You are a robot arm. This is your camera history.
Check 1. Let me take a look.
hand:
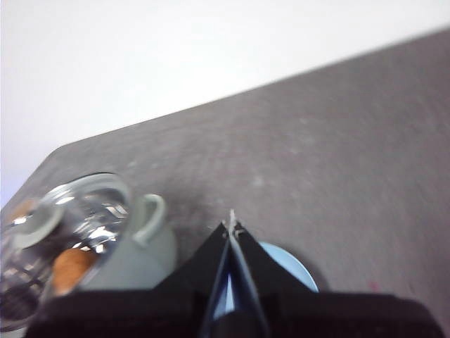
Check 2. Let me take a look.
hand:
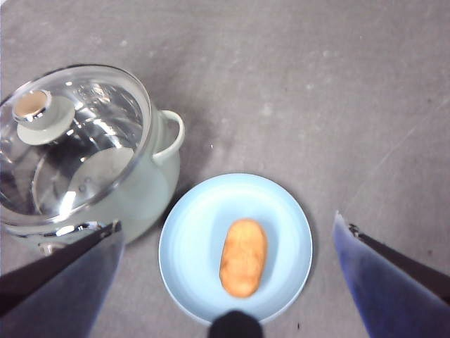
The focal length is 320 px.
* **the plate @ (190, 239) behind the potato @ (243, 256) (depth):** 73 mm
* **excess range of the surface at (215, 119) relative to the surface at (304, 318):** 169 mm
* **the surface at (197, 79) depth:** 604 mm
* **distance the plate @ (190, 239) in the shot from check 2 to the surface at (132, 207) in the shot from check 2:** 97 mm
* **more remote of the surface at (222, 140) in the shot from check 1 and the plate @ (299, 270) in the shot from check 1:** the surface at (222, 140) in the shot from check 1
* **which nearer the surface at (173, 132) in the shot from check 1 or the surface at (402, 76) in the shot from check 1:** the surface at (402, 76) in the shot from check 1
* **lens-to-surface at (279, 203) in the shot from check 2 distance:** 444 mm
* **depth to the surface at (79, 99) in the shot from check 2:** 464 mm
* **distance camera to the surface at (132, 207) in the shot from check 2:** 389 mm
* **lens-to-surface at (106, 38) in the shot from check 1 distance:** 788 mm
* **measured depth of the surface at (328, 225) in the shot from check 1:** 423 mm
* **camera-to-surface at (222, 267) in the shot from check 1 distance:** 98 mm
